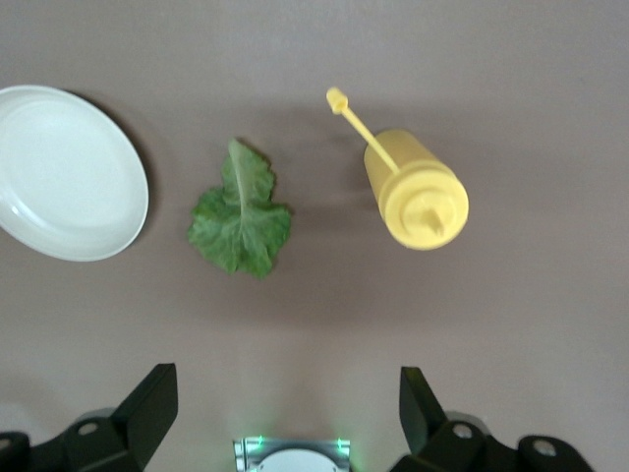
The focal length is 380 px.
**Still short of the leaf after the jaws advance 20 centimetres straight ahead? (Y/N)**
Y

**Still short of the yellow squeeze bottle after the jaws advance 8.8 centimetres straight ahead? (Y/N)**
Y

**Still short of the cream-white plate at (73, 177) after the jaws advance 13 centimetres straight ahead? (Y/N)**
Y

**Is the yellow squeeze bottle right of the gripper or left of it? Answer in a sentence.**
Aligning the TCP with the yellow squeeze bottle requires a shift to the right.

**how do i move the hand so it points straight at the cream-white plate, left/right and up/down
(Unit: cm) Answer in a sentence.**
In the wrist camera view, aligning the jaws with the cream-white plate takes a move of 26.9 centimetres to the left and 9.7 centimetres up.

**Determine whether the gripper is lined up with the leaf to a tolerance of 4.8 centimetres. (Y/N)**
N

